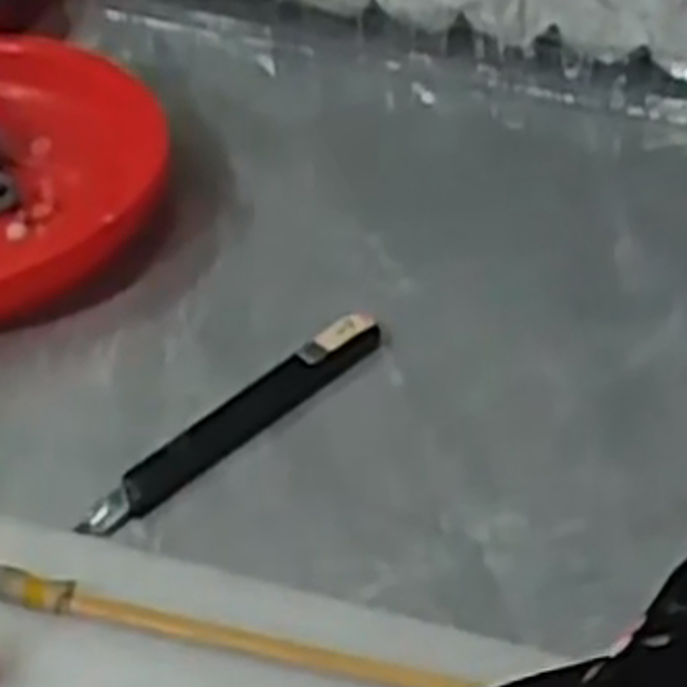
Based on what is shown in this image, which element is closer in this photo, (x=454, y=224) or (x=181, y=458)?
(x=181, y=458)

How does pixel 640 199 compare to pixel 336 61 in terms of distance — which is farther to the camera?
pixel 336 61

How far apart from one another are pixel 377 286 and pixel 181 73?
209 millimetres

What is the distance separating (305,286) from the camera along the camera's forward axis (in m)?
0.58

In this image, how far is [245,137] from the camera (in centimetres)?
65.9

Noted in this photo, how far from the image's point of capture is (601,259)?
579mm

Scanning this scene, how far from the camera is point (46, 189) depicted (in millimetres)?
597

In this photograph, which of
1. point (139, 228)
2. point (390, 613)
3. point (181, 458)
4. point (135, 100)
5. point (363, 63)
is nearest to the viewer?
point (390, 613)

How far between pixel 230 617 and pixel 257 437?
83mm

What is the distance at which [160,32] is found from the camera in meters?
0.74

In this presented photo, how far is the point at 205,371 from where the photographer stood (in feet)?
1.78

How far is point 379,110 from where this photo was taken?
0.71 meters

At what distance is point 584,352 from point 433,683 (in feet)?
0.55

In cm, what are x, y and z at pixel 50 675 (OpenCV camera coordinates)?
(-8.9, 10.2, 43.1)

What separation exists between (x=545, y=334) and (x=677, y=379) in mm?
56

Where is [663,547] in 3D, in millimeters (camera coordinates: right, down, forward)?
(108, 69, 462)

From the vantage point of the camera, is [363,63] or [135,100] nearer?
[135,100]

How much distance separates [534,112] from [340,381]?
22.0 cm

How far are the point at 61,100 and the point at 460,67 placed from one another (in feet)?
0.65

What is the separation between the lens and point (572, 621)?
0.44 meters

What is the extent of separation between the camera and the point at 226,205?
1.995 feet

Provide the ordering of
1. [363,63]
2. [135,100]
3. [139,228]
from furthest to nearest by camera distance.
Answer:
1. [363,63]
2. [135,100]
3. [139,228]

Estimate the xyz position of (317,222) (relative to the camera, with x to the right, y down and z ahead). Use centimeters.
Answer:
(-1.1, -5.3, 61.3)
